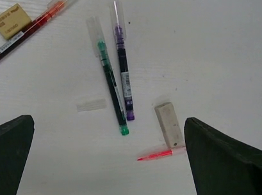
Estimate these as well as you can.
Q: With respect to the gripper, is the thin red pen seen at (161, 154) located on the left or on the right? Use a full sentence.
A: To grasp the thin red pen seen at (161, 154), the jaws have to slide right.
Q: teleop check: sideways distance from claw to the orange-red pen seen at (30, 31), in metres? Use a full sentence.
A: The left/right gap between the gripper fingers and the orange-red pen seen at (30, 31) measures 0.085 metres to the left.
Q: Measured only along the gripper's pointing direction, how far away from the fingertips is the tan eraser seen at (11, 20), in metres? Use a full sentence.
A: The approach depth from the fingertips to the tan eraser seen at (11, 20) is about 0.129 metres.
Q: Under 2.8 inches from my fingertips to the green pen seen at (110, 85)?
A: No.
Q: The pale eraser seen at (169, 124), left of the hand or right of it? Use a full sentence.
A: Measured against the claw, the pale eraser seen at (169, 124) lies right.
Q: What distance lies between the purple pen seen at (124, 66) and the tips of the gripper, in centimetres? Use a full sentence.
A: The distance from the fingertips to the purple pen seen at (124, 66) is 14.9 centimetres.
